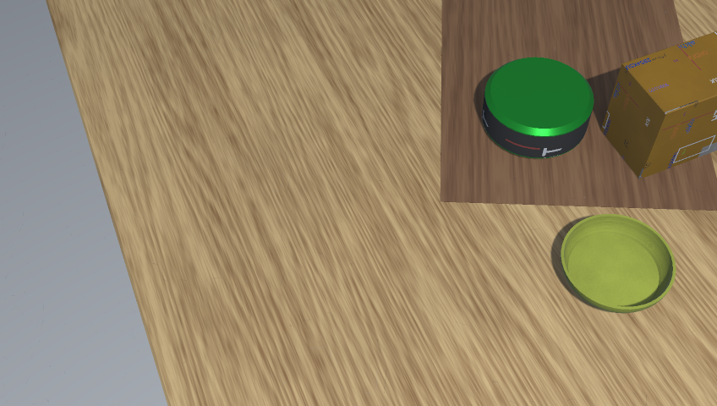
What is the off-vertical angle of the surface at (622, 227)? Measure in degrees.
about 23 degrees
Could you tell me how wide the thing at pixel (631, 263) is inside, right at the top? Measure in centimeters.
about 7.4 cm
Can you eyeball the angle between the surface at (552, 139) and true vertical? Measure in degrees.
about 1 degree
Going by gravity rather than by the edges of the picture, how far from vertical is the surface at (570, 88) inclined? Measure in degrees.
about 90 degrees
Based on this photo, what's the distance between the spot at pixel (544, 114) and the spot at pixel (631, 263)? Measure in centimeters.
about 13.0 cm
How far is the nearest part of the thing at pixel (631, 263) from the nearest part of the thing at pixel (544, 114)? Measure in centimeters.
about 7.0 cm
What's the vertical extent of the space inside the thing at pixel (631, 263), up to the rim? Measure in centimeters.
about 1.5 cm
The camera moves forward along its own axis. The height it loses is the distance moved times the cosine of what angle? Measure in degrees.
about 36 degrees
